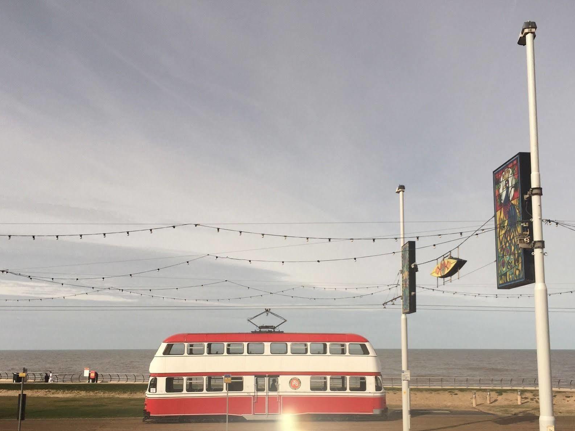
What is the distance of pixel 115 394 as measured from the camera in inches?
1848

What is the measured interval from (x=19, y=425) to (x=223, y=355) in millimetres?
9346

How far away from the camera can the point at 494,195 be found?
17301 mm

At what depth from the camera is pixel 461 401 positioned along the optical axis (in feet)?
134

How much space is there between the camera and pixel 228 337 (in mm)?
29114

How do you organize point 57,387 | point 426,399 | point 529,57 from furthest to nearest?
point 57,387 → point 426,399 → point 529,57

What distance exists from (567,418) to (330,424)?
13.5 metres

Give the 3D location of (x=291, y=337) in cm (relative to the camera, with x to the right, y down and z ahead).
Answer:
(24, 629, 2896)

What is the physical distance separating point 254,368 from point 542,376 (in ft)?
61.6

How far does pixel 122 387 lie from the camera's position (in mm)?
50842

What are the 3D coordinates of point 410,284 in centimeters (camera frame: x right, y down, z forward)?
(508, 286, 2300)

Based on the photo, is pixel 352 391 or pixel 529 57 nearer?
pixel 529 57

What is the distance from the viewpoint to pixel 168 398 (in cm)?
2826

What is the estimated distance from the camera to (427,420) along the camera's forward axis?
1126 inches

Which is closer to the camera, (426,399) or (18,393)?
(426,399)

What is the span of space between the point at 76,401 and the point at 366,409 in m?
22.1

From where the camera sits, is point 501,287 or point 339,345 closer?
point 501,287

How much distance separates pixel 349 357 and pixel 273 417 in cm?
483

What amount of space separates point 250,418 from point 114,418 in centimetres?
767

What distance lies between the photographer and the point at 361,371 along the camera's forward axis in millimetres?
28282

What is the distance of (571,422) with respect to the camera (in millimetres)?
28333

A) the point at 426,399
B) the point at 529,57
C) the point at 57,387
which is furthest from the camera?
the point at 57,387

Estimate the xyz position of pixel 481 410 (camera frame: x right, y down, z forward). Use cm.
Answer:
(1199, 1207, 3427)
